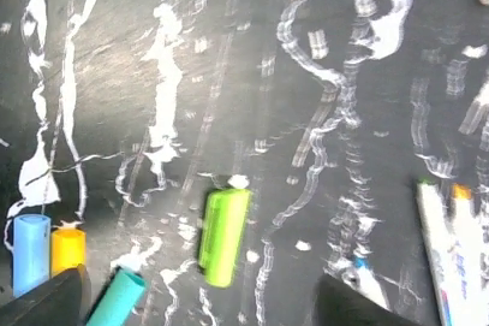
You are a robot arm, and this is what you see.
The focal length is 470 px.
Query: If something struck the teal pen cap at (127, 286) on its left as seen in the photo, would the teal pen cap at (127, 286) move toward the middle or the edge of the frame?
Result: the middle
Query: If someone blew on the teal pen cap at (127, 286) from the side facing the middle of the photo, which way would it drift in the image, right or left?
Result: left
